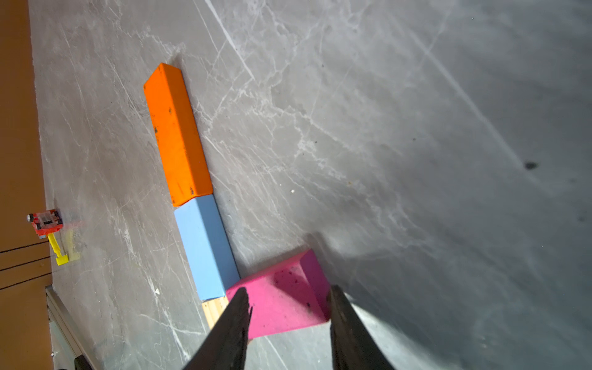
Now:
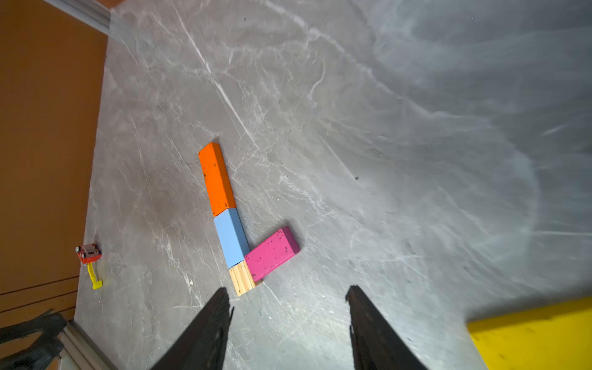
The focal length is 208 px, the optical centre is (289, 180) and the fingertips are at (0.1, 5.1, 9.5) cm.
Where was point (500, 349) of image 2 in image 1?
out of view
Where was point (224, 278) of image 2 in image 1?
[199, 302]
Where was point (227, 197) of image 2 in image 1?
[193, 176]
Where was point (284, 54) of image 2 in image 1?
out of view
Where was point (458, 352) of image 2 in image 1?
out of view
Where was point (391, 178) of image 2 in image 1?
out of view
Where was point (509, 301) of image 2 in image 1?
out of view
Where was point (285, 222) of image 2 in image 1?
[307, 240]
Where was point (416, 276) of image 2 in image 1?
out of view
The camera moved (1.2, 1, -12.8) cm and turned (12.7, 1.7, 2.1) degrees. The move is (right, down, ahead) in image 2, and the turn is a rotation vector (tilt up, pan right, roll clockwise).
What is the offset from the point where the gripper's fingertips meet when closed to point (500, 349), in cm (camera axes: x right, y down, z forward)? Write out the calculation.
Same point in image 1: out of view, so can't triangulate
Estimated depth ≈ 13.2 cm
Right of the camera ≈ 13.5 cm
Down from the camera ≈ 10.1 cm
Offset = (right, down, depth) - fingertips = (13.5, 10.1, 13.2) - (0.1, 5.1, 9.5) = (13.4, 5.0, 3.7) cm
Between the fingers? no
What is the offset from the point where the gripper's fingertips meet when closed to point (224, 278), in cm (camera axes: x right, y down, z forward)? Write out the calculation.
Same point in image 1: (199, 302)
Lens distortion: small
Corrected for the turn = (199, 302) rotated by (-12.7, -1.7, -2.1) degrees = (180, 382)
Disparity in y = 382 - 278 = 104 px
Pixels from centre = 382 - 180 = 202 px
Depth = (focal length × move down - pixels from centre × move ahead) / disparity = (208 × 1 - 202 × (-12.8)) / 104 = (208 - (-2585.6)) / 104 = 2793.6 / 104 = 26.9 cm
Right of the camera ≈ -8.5 cm
Down from the camera ≈ 11.8 cm
Offset = (right, down, depth) - fingertips = (-8.5, 11.8, 26.9) - (0.1, 5.1, 9.5) = (-8.6, 6.7, 17.4) cm
Between the fingers? no
